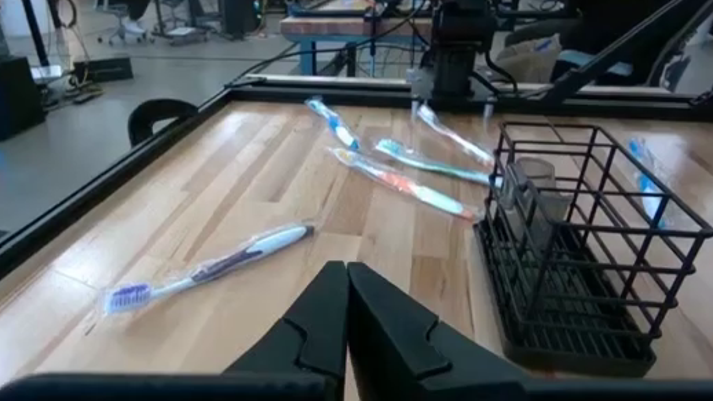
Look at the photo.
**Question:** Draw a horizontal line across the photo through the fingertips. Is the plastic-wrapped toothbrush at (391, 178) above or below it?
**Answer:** Above.

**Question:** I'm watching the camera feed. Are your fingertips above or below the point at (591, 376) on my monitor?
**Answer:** Above.

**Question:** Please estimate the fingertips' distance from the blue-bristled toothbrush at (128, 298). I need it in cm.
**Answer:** 25.1 cm.

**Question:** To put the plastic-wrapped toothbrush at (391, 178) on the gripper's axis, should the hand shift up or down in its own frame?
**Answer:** Down.

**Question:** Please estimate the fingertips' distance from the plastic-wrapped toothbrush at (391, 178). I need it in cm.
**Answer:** 39.4 cm.

